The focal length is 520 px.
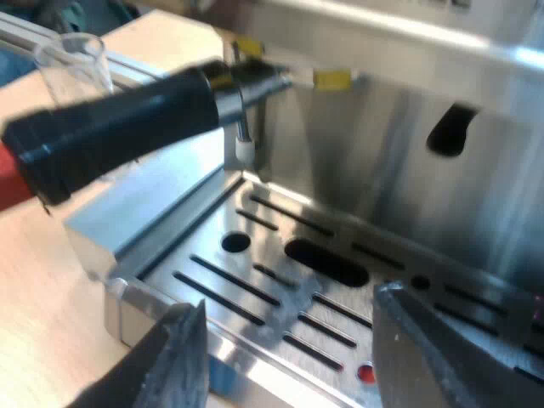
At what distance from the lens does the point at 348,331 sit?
0.934ft

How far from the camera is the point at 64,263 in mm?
399

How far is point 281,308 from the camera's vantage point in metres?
0.296

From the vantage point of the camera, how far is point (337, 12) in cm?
13.5

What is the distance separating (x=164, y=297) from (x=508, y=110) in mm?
227

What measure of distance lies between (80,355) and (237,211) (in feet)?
0.457

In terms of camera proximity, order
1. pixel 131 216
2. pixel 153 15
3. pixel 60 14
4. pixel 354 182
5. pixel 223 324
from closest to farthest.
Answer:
pixel 223 324 < pixel 354 182 < pixel 131 216 < pixel 153 15 < pixel 60 14

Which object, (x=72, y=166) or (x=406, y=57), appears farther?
(x=72, y=166)

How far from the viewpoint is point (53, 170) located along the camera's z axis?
0.561 feet

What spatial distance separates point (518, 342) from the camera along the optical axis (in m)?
0.277

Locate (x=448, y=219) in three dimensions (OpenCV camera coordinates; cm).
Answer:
(9.8, 0.3, 30.4)

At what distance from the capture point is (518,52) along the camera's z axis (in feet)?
0.383

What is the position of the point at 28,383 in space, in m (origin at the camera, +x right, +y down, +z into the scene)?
(-0.158, 0.107, 0.330)

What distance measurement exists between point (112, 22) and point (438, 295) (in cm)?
108.8

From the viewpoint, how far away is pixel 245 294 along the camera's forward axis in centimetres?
30.3

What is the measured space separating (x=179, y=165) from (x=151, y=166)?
0.070 ft

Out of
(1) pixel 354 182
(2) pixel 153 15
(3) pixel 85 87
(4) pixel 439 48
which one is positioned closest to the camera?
(4) pixel 439 48

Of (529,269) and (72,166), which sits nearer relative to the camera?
(72,166)

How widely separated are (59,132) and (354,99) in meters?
0.170

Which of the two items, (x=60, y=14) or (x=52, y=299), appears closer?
(x=52, y=299)

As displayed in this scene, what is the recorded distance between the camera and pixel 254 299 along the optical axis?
0.985 feet

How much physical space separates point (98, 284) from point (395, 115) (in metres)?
0.244

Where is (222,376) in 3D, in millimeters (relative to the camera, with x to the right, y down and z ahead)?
(-32, 90, 286)
